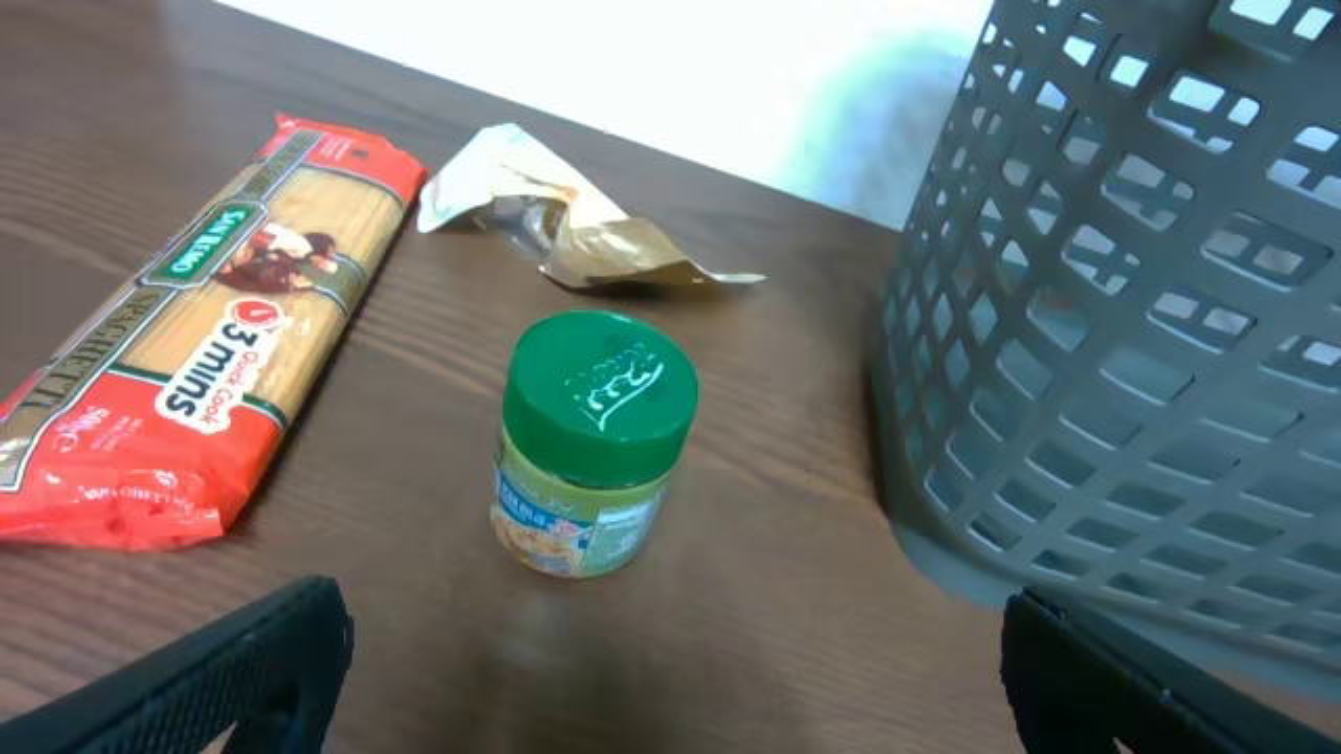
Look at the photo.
(1) Which side of the green-lidded jar needs a block so the long red pasta packet at 147,419 can't slide sideways into it, left or right, from the camera's view?
(a) left (b) right
Solution: (a)
(2) If the green-lidded jar and the long red pasta packet at 147,419 traded places in a tray, with the long red pasta packet at 147,419 moving to where the green-lidded jar is, which way in the image would the long red pasta packet at 147,419 move, right or left?
(a) left (b) right
Solution: (b)
(3) Pushing a blind up over this picture from the bottom, which disappears first: the beige packet at 506,185 or the green-lidded jar?
(a) the green-lidded jar (b) the beige packet
Solution: (a)
